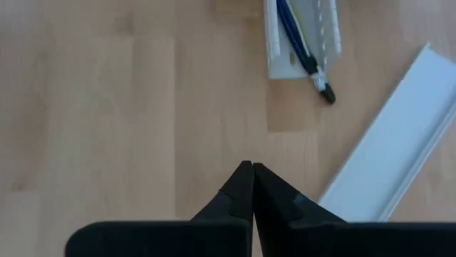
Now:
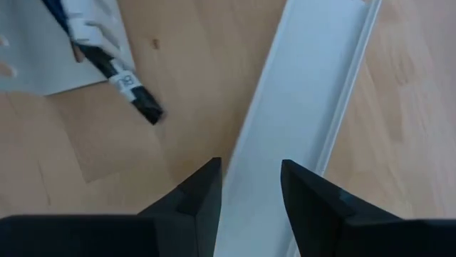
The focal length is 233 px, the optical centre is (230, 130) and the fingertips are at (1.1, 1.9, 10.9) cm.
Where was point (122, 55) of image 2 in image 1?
[325, 64]
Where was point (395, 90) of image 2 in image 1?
out of view
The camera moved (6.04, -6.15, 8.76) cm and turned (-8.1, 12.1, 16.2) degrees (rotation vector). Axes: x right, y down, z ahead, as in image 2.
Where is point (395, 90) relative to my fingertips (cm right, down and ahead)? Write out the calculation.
In image 1: out of view, so can't triangulate
Depth ≈ 14.3 cm
Right of the camera = (x - centre x) × depth / focal length = (395 - 230) × 14.3 / 233 = 10.1 cm
Down from the camera = (y - centre y) × depth / focal length = (90 - 130) × 14.3 / 233 = -2.5 cm
Offset = (right, down, depth) - fingertips = (10.1, -2.5, 14.3) - (1.1, 1.9, 10.9) = (9.0, -4.4, 3.4) cm
Between the fingers? no
